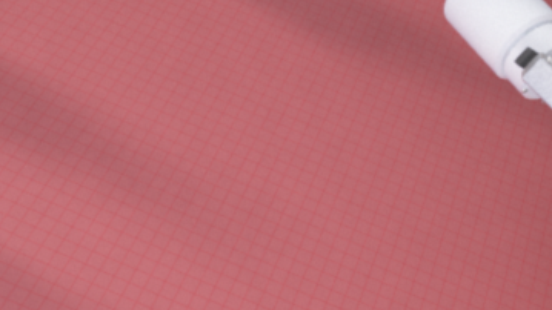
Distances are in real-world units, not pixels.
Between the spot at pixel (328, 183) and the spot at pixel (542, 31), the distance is 0.205 m.
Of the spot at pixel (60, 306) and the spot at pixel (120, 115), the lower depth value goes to the spot at pixel (60, 306).
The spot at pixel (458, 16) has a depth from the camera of 0.678 m.
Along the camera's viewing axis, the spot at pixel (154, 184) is 0.676 m out.
